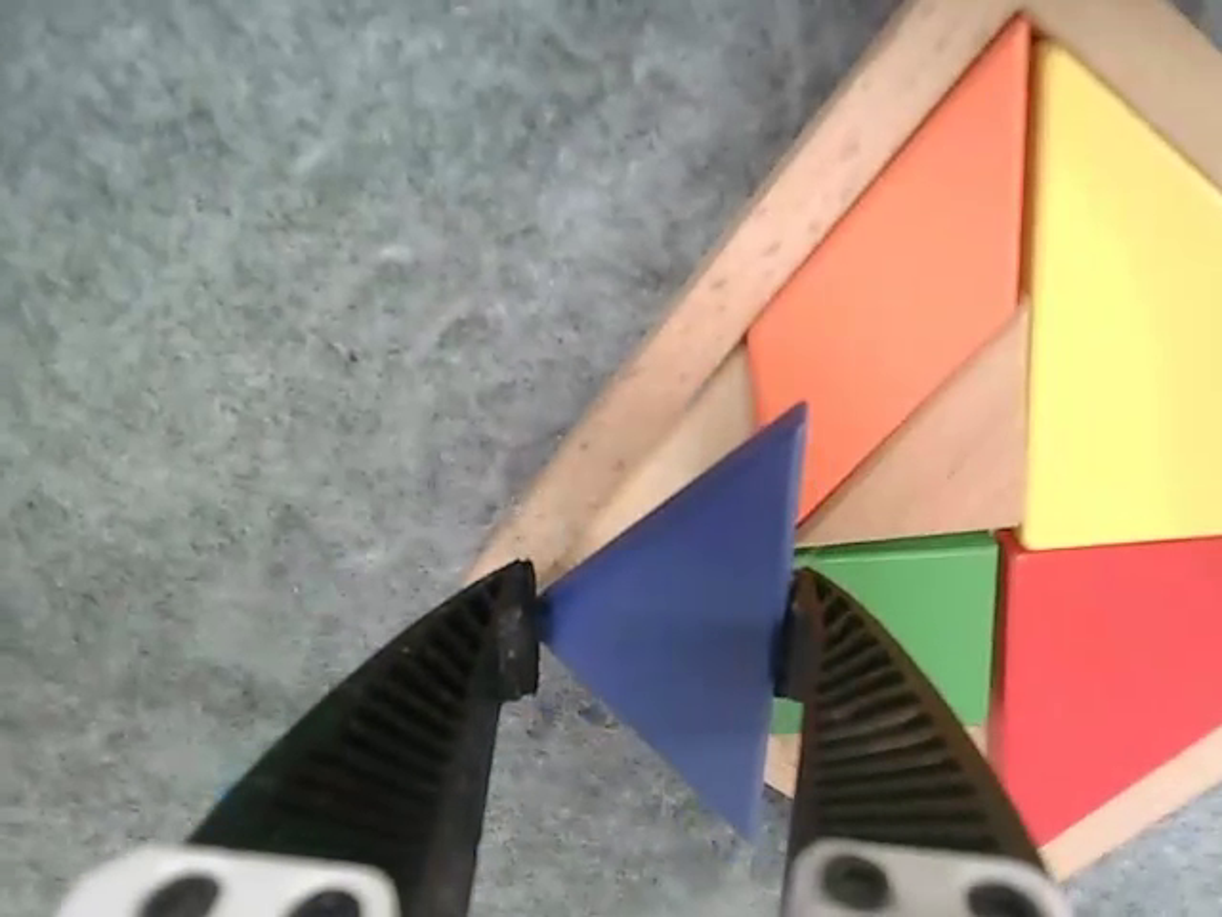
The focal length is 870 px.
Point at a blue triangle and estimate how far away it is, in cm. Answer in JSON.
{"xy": [688, 621], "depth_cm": 11.7}
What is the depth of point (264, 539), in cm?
15.5
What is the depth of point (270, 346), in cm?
13.7
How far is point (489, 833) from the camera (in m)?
0.192
